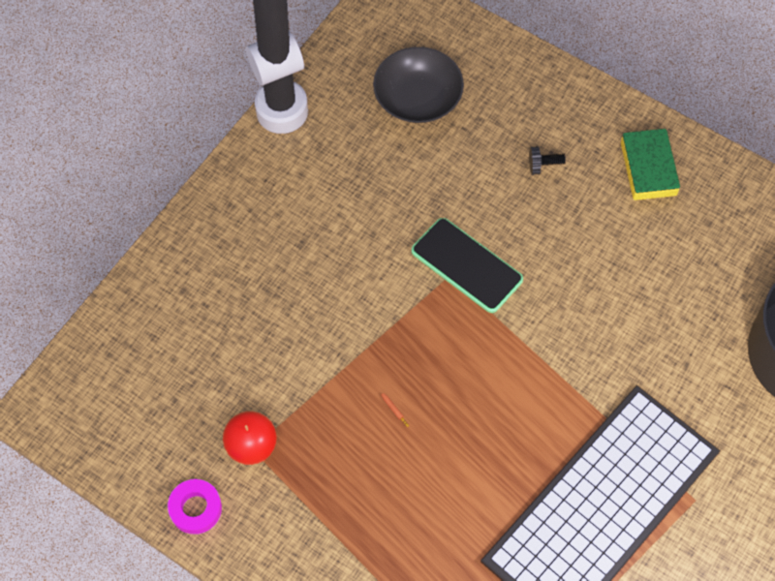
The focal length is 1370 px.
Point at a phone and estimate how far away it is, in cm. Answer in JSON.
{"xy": [467, 264], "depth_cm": 179.7}
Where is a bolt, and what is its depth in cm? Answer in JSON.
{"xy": [542, 160], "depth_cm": 184.7}
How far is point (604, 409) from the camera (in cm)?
172.0
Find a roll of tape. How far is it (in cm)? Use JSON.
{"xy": [190, 492], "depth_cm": 165.7}
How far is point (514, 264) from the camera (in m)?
1.808
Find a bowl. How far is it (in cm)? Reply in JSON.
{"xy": [418, 84], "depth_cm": 192.7}
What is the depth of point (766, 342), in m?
1.664
